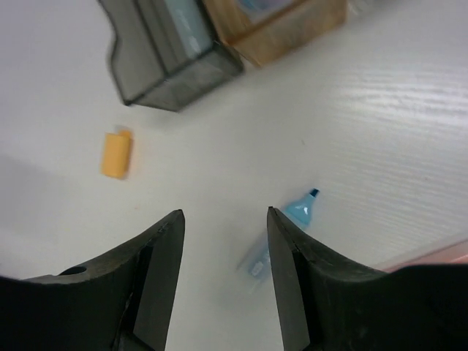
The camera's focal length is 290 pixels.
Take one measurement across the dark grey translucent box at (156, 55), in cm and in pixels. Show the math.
Physical size ~ 9.1 cm
Endpoints: (109, 55), (236, 55)
Apparent size = 236 - 109 = 127 px
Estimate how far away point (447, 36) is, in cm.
18.4
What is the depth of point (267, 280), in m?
0.238
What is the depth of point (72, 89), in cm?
29.9
